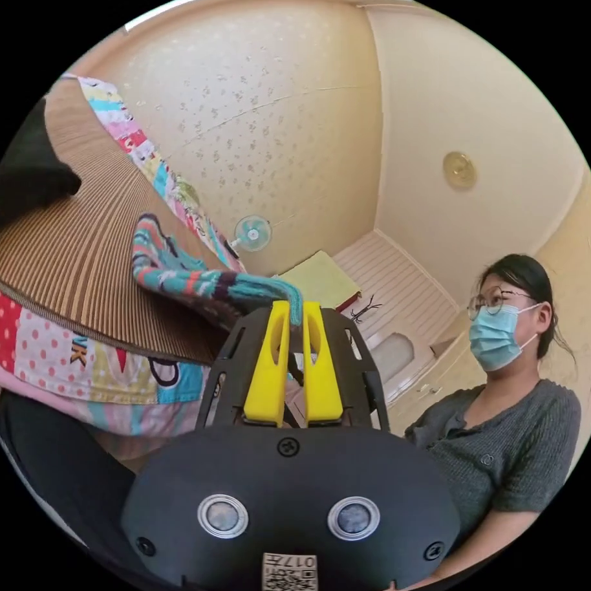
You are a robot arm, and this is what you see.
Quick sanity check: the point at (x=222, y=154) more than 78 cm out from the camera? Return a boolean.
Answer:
True
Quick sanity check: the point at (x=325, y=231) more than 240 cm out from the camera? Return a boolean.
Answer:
True
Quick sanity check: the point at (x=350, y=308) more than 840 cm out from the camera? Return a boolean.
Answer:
False
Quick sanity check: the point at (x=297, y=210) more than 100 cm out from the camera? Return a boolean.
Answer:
True
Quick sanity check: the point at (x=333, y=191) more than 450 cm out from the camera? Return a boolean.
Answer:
False
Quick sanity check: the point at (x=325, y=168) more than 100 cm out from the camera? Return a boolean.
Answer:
True
